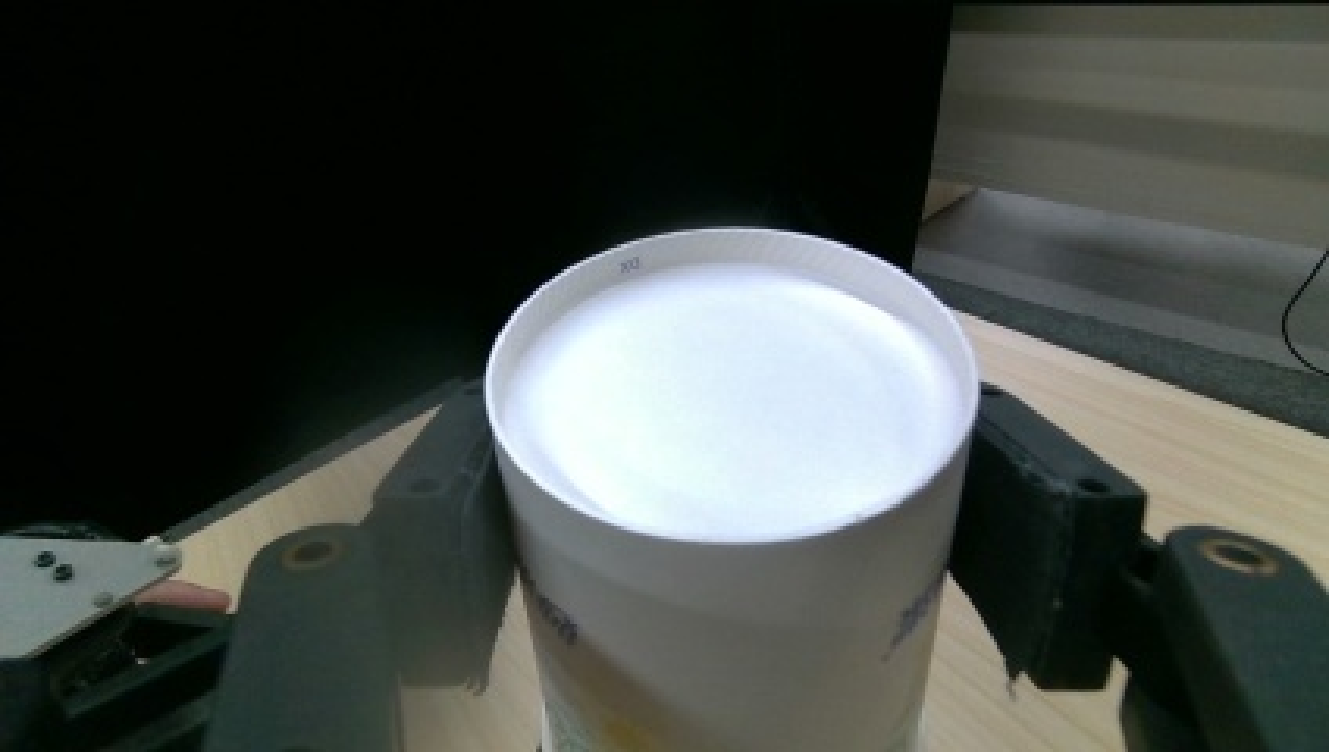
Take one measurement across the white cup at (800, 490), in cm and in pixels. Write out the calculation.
True span ~ 4.8 cm
Endpoints: (506, 490), (960, 490)
Apparent span = 960 - 506 = 454 px
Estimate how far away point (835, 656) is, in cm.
7.1
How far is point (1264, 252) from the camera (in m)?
1.642
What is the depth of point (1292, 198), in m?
1.239
